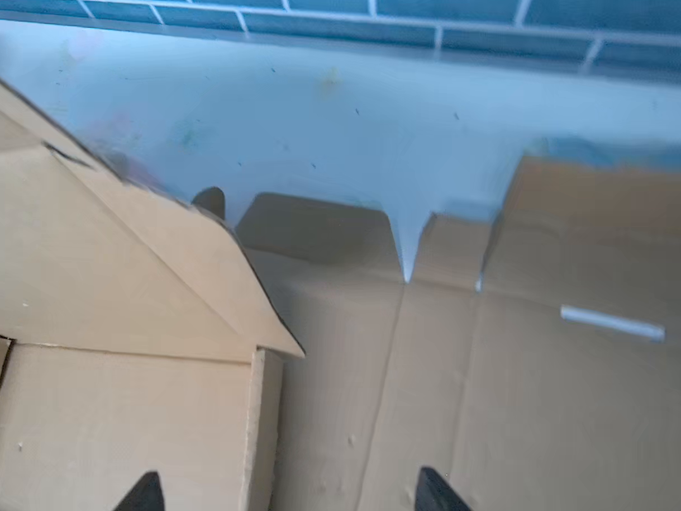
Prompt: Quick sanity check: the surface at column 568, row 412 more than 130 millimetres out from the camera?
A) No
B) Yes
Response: B

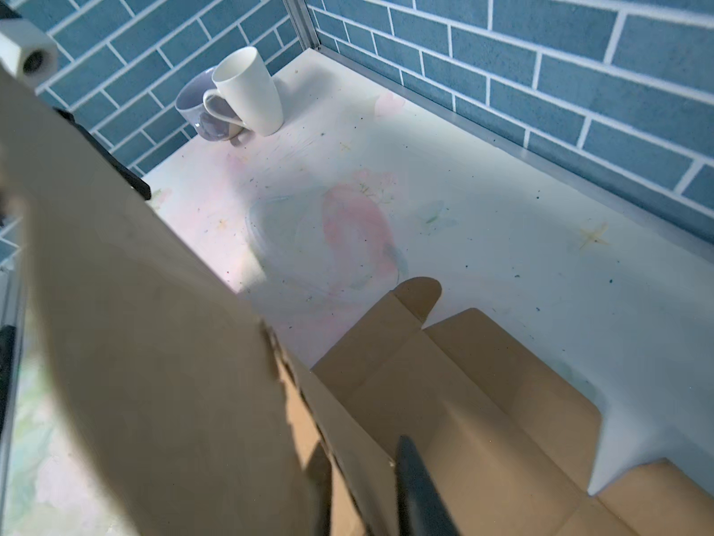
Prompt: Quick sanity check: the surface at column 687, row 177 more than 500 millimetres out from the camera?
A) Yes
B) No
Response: B

